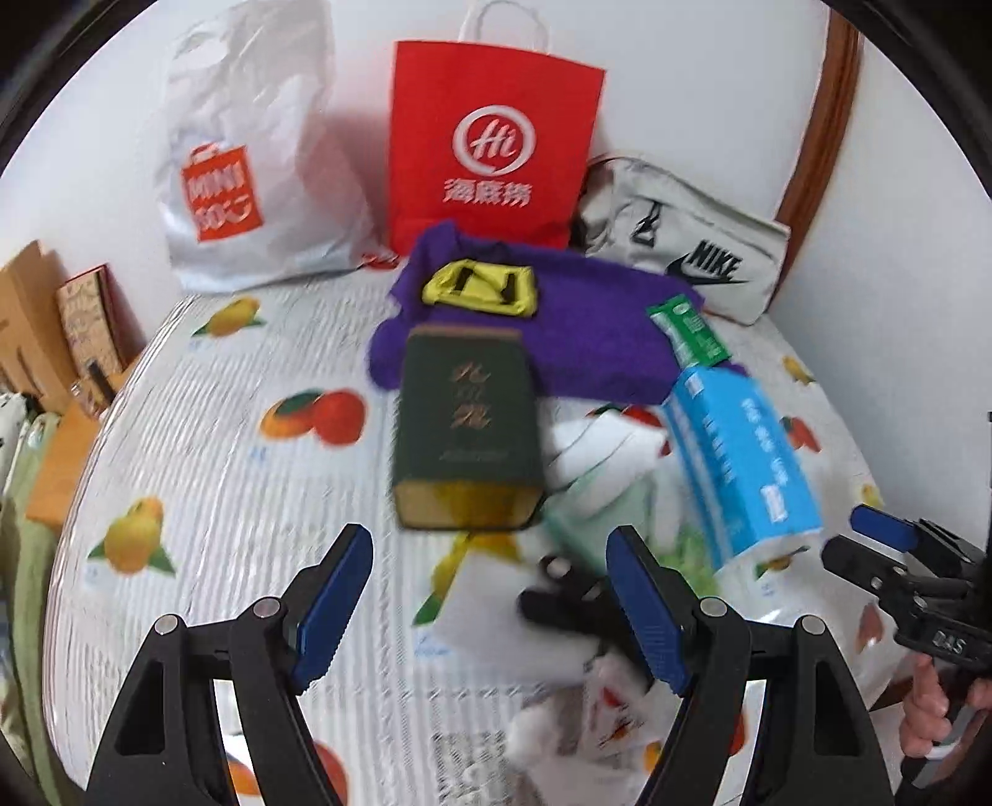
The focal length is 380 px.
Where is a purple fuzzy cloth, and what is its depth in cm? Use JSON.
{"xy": [577, 323], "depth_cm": 37.8}
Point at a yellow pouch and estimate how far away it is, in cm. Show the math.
Location: (478, 289)
Endpoints: (429, 280), (537, 293)
Size in the image = √((537 - 429)² + (293 - 280)²) = 109 px
True size ≈ 10.6 cm
Distance from the camera = focal length × true size / size in the image = 380 × 10.6 / 109 = 37.0 cm
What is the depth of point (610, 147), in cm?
43.3
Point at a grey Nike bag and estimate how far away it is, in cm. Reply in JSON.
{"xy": [695, 248], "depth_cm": 40.2}
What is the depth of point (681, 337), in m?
0.384
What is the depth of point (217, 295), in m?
0.340
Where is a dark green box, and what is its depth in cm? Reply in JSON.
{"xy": [465, 428], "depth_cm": 19.6}
